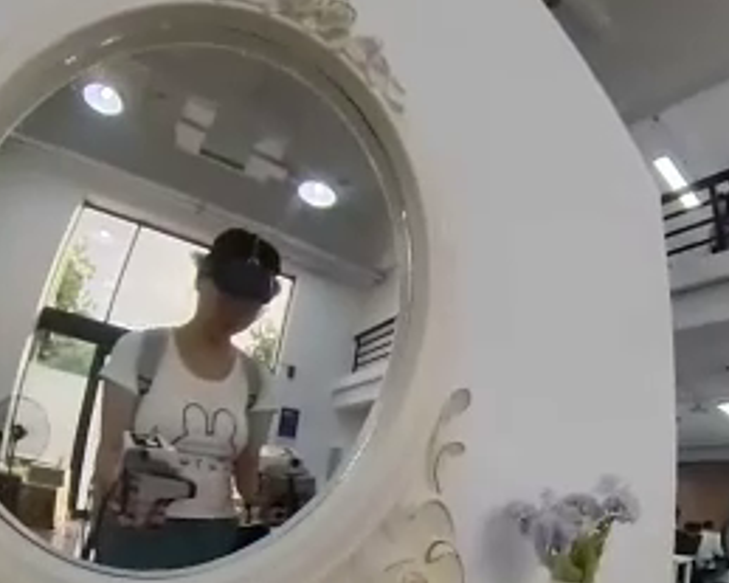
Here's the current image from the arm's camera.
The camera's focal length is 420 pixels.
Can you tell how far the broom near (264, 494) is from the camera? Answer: The camera can't see the broom from here.
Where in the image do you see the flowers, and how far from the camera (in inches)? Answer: (572, 525), 14.3 inches
